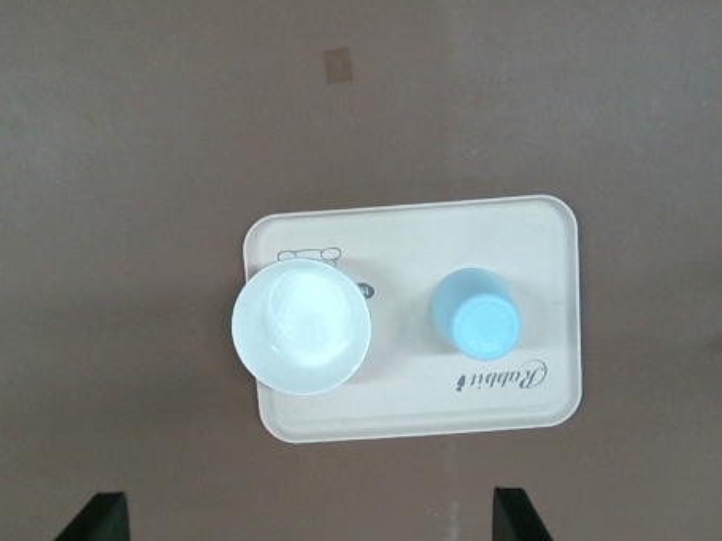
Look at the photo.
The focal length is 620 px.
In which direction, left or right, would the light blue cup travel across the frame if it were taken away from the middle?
Right.
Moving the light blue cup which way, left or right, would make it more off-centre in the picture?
Right.
